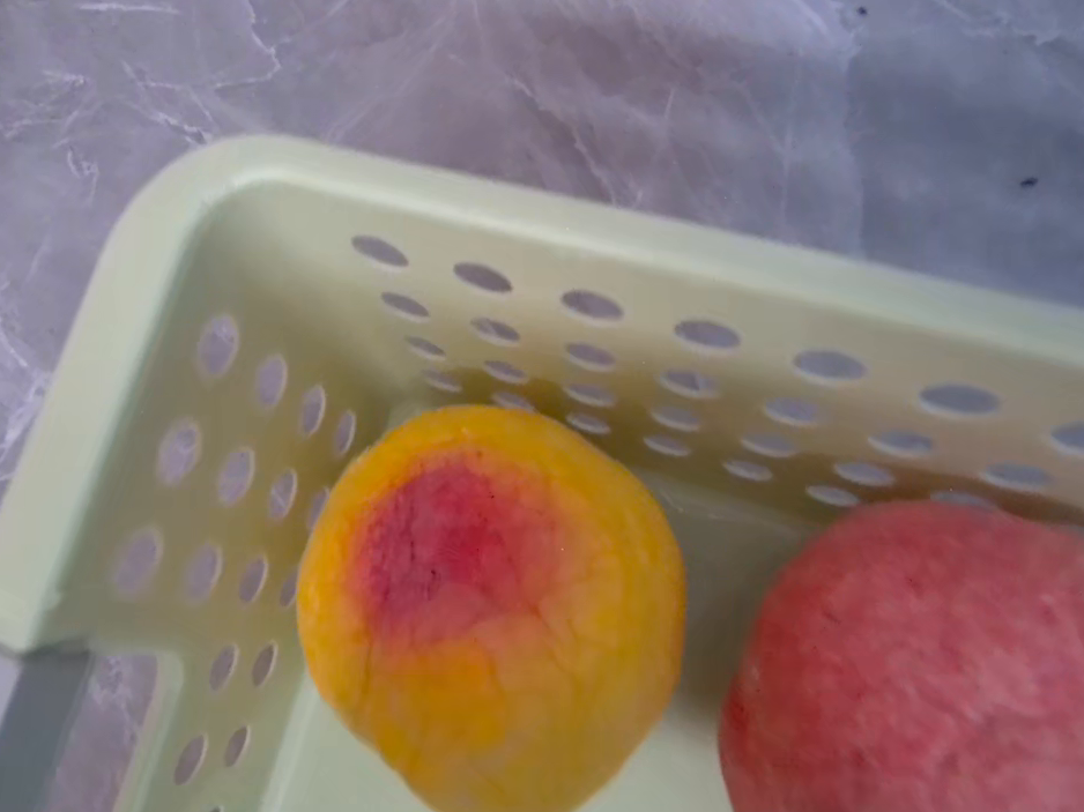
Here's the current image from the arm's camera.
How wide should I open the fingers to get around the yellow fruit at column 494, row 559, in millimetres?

Something like 60 mm.

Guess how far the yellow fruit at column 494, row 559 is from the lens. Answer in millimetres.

Somewhere near 112 mm.

